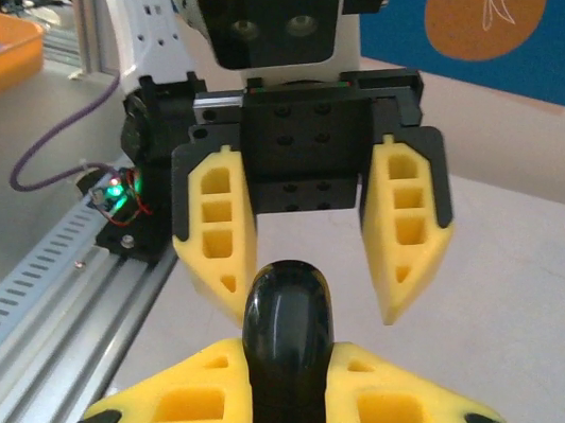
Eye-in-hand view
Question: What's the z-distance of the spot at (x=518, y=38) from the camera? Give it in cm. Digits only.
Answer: 60.5

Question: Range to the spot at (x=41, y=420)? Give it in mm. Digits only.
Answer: 292

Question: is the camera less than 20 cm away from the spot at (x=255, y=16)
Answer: yep

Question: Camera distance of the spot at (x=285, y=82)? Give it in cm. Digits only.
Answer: 17.8

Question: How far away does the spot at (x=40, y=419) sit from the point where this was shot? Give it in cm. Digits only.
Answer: 29.2

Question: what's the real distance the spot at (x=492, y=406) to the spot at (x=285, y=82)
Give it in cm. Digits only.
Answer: 34.6

